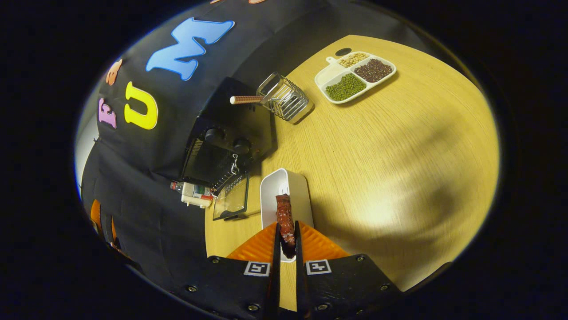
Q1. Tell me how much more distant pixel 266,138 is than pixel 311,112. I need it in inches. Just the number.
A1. 1.8

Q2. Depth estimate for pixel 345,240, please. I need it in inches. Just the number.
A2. 5.6

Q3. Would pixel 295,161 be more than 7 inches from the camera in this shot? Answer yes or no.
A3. yes

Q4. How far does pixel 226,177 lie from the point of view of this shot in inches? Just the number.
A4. 14.5

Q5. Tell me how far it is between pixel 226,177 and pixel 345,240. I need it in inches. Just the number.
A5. 13.1

